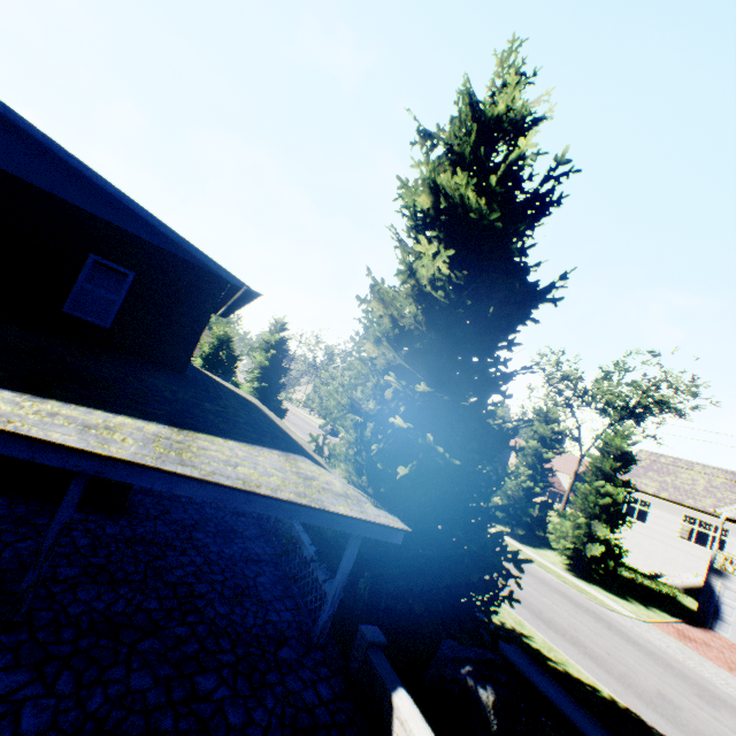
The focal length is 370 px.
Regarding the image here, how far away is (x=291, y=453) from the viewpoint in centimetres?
866

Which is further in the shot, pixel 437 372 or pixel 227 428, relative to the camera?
pixel 437 372

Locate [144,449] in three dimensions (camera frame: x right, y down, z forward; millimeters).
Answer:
(-3609, 1308, 5938)

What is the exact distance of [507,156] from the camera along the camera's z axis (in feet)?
32.4

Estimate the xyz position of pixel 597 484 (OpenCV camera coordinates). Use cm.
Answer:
(1574, 801, 2525)

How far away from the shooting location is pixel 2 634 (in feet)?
17.6

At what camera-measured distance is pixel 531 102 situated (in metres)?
9.47

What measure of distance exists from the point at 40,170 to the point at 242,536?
10923 mm

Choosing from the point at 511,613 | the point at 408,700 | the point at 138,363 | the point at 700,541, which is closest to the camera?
the point at 408,700

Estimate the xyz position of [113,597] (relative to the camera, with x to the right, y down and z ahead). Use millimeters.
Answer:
(-4753, 4281, 6867)

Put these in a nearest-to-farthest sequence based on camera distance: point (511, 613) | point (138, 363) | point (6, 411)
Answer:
point (6, 411) < point (138, 363) < point (511, 613)

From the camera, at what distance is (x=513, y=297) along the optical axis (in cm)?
868

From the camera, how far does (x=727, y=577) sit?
22203mm

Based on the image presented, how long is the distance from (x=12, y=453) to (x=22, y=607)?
2575mm

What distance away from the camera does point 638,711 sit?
10.3m

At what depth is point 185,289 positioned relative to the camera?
10234 mm

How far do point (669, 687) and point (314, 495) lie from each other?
15.4m

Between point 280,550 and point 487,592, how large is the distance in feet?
19.5

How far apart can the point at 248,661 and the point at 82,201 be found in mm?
10917

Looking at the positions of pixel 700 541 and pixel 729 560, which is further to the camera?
pixel 700 541

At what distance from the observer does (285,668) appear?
22.3ft

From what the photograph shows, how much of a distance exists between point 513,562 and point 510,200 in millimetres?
9160

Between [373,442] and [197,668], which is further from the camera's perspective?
[373,442]
